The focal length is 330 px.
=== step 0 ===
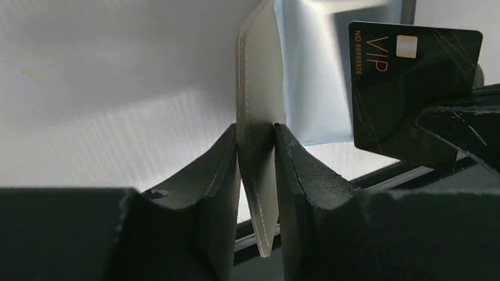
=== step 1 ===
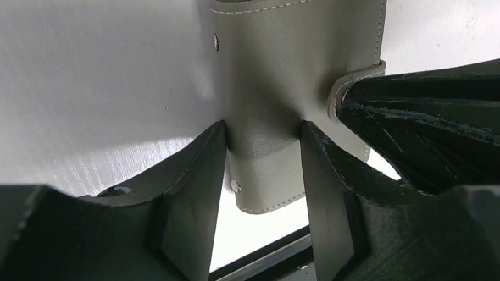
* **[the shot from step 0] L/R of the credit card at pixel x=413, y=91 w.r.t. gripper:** right
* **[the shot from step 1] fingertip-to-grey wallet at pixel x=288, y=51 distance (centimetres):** 4
